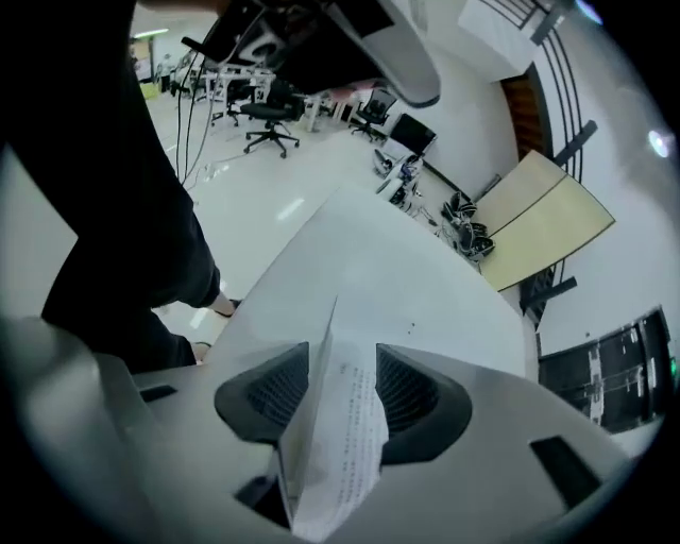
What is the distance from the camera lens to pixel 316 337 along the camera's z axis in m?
0.13

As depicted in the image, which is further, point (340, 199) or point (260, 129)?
point (260, 129)

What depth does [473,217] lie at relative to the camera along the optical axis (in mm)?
2280

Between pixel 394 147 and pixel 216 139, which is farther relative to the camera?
pixel 394 147

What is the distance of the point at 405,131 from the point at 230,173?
129.35 inches

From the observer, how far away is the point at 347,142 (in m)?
2.14

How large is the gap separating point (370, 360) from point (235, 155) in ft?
6.47

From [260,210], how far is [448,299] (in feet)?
4.08

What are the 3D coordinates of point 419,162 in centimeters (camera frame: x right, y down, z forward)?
(106.7, -141.9, 179.8)

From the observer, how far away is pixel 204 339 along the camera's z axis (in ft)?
2.04

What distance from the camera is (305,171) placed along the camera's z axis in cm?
145.0

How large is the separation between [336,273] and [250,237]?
3.343ft

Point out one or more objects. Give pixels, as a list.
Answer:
- thin printed leaf (340, 437)

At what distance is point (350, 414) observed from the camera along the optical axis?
10.5cm

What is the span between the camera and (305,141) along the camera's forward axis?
1.74 m

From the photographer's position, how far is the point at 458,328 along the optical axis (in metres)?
0.19

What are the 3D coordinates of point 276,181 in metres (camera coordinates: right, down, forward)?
(-0.564, -0.762, 1.263)

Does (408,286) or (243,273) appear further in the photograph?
(243,273)
